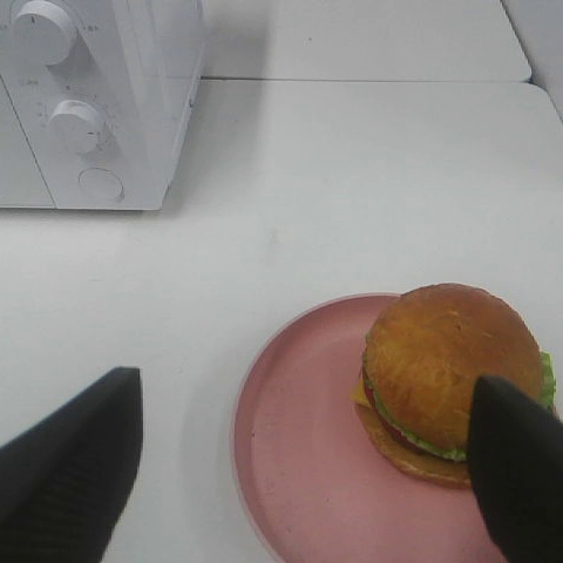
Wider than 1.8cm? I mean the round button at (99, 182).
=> yes
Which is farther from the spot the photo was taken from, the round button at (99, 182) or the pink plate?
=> the round button
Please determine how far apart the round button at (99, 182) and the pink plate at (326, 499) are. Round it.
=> 31cm
